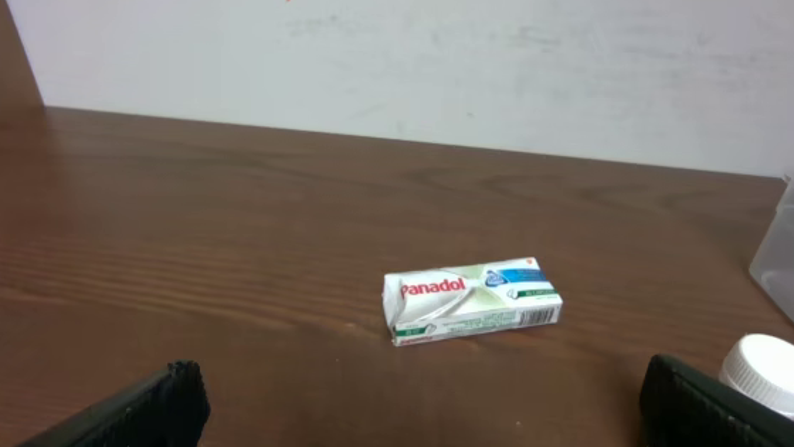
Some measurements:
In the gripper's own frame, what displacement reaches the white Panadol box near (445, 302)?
right by 2.2 cm, down by 11.9 cm, forward by 18.8 cm
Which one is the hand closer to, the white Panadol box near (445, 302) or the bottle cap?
bottle cap
